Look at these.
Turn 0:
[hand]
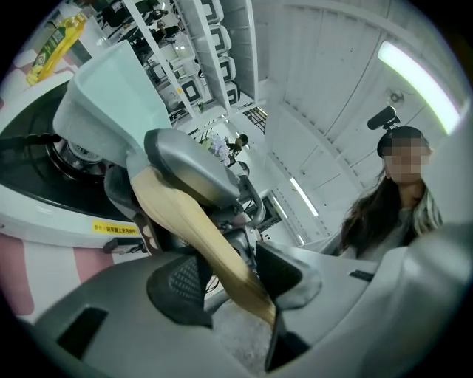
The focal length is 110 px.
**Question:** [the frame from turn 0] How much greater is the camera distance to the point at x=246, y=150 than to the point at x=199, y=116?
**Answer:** The point at x=246, y=150 sits deeper in the scene than the point at x=199, y=116, by 11 ft.

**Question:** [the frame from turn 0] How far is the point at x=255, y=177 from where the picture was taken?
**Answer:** In camera coordinates, the point at x=255, y=177 has a depth of 15 ft.

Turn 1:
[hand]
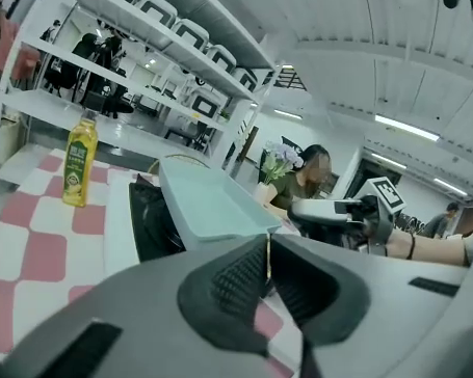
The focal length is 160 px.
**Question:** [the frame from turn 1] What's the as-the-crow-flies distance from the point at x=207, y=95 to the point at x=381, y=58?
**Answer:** Between the point at x=207, y=95 and the point at x=381, y=58, the distance is 7 ft.

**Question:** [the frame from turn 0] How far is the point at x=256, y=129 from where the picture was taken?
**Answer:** The camera depth at the point at x=256, y=129 is 13 ft.

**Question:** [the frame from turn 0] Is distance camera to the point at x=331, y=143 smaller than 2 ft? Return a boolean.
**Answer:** false

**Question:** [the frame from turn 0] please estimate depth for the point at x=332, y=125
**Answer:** The estimated depth of the point at x=332, y=125 from the camera is 4 ft.

